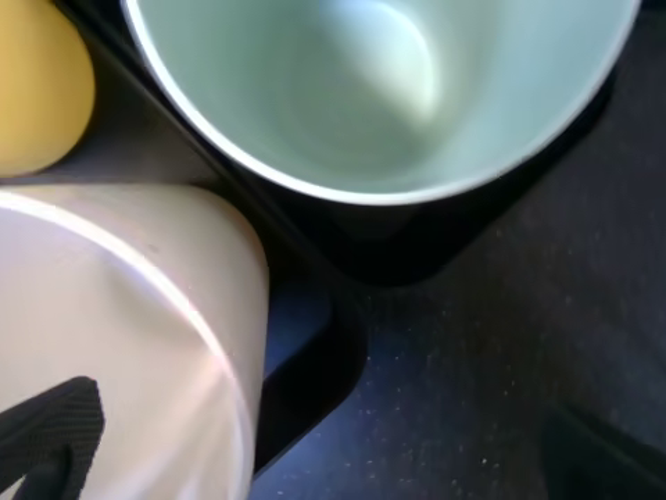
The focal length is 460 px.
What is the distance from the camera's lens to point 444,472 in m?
0.159

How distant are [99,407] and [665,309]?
0.171 m

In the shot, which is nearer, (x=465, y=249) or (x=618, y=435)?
(x=618, y=435)

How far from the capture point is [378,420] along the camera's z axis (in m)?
0.156

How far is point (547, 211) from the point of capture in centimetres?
14.9

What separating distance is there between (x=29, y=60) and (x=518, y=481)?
0.630 feet

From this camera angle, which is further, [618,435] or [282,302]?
[282,302]

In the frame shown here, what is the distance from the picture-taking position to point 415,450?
0.158 meters

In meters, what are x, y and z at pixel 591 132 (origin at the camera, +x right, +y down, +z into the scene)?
(0.082, -0.037, 0.146)

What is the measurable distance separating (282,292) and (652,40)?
0.140 metres

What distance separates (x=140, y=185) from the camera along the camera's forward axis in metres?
0.134

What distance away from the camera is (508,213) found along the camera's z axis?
14.9cm

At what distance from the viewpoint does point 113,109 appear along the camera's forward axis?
0.465ft

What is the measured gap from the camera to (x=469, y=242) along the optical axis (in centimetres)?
14.9

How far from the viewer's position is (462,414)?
6.17 inches

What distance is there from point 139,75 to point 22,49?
0.045 meters

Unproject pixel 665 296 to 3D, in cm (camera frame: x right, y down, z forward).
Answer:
(11.0, 1.5, 15.3)

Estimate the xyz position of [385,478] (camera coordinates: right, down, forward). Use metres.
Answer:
(0.018, 0.080, 0.159)

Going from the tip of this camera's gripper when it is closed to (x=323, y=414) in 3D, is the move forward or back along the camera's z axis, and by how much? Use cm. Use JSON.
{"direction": "forward", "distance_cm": 5.6}

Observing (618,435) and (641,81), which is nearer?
(618,435)

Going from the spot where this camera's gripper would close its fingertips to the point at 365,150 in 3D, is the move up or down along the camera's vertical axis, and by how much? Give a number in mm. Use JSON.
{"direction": "up", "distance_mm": 62}

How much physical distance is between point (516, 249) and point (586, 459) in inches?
3.12

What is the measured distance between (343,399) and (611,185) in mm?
112

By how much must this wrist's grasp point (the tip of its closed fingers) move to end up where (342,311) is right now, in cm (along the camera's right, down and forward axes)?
(0.5, -1.1, 5.2)

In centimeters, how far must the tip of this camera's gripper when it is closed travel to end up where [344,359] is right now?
5.4
